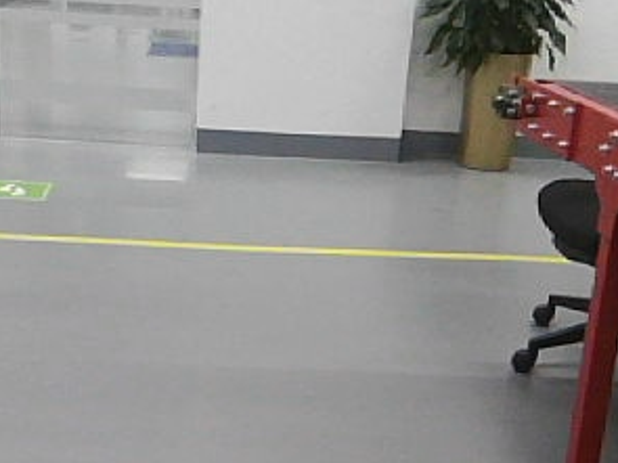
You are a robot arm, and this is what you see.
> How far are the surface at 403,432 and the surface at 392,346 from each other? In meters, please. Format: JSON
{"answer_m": 0.47}
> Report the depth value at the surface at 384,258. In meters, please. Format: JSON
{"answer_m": 3.35}
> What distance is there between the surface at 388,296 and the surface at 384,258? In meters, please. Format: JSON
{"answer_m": 0.36}
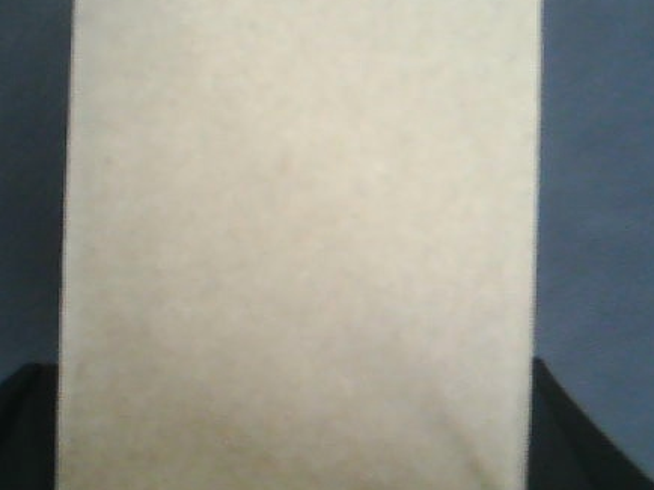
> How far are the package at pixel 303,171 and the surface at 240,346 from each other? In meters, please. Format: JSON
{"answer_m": 0.02}
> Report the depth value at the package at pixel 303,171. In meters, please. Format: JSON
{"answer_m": 0.09}
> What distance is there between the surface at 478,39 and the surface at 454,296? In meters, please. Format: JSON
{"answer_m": 0.03}
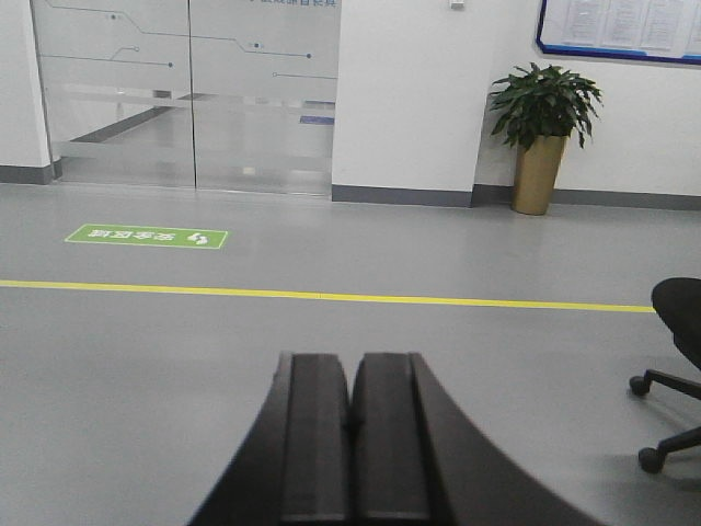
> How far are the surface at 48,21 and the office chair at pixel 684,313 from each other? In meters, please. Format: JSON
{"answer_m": 3.47}
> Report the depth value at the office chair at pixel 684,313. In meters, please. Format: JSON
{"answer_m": 1.34}
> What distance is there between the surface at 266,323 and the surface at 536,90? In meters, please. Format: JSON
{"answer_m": 2.20}
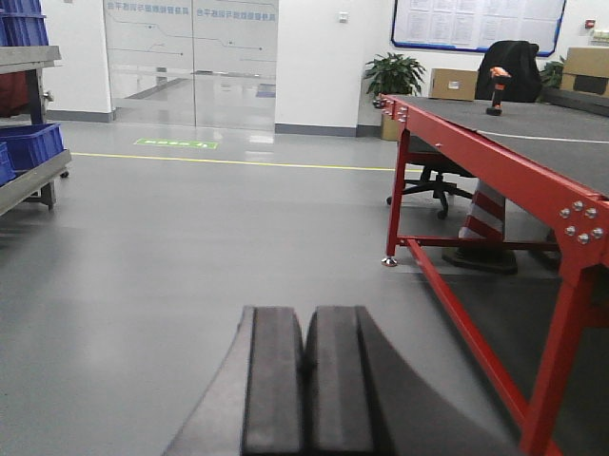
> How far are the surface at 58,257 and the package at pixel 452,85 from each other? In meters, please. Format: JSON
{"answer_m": 2.07}
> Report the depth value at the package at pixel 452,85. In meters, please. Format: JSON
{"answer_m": 2.41}
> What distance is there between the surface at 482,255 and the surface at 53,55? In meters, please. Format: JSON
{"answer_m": 2.35}
